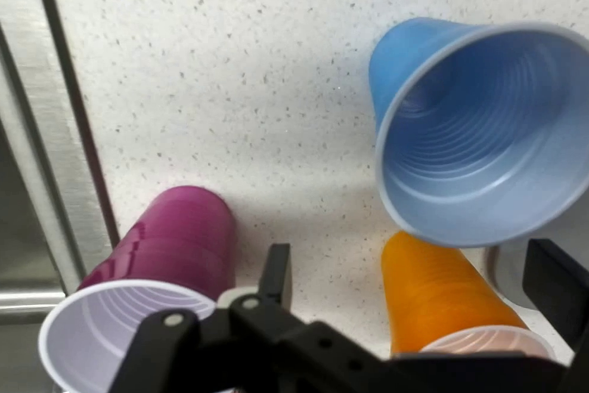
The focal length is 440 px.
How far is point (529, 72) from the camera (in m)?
0.19
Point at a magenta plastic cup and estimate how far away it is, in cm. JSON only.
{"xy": [167, 270], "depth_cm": 19.4}
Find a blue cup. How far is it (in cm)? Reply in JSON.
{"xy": [496, 94], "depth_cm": 22.6}
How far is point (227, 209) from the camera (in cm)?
29.6
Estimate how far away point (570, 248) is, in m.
0.35
